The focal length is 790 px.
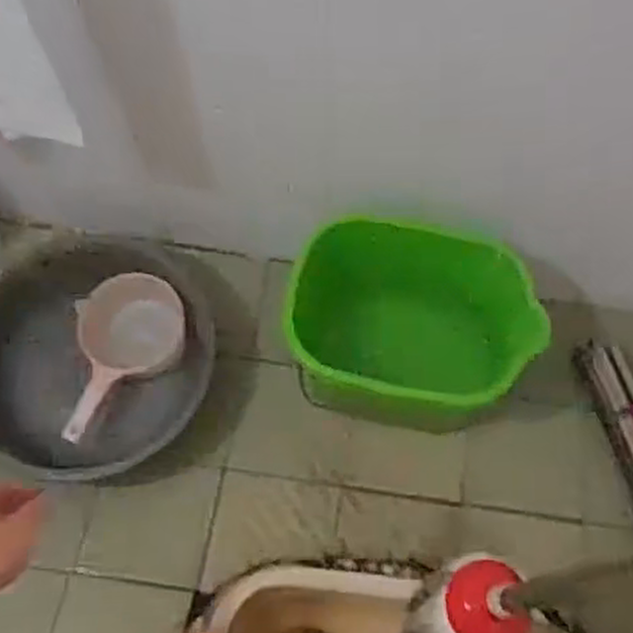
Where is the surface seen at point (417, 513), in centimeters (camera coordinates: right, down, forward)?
(15.9, 31.0, 122.6)

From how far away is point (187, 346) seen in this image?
4.295 ft

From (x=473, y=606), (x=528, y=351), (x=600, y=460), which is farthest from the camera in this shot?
(x=600, y=460)

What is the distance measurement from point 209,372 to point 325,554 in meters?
0.348

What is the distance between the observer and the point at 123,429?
1.288 metres

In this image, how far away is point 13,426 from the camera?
4.175 feet

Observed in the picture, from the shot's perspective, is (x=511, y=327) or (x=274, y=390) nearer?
(x=511, y=327)

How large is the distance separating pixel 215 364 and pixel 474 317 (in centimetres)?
44.0

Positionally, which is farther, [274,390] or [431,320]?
[274,390]

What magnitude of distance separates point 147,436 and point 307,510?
0.283 m

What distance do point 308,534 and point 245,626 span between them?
191mm

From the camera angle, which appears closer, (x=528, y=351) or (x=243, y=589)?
(x=528, y=351)

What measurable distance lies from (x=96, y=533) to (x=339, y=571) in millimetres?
387

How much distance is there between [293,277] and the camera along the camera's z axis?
3.795 feet

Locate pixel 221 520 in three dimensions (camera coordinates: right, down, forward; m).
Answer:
(-0.152, 0.328, 1.271)

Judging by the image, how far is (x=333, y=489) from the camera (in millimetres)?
1265

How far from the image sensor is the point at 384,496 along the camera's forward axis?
4.093ft

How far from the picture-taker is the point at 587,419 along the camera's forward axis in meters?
1.243

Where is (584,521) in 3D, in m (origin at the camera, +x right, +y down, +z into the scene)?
(0.412, 0.316, 1.190)

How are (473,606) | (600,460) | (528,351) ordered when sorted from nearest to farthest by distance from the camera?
1. (473,606)
2. (528,351)
3. (600,460)

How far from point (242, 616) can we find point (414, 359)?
20.51 inches

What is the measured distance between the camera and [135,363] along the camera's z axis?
129.5cm

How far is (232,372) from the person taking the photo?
4.291 ft
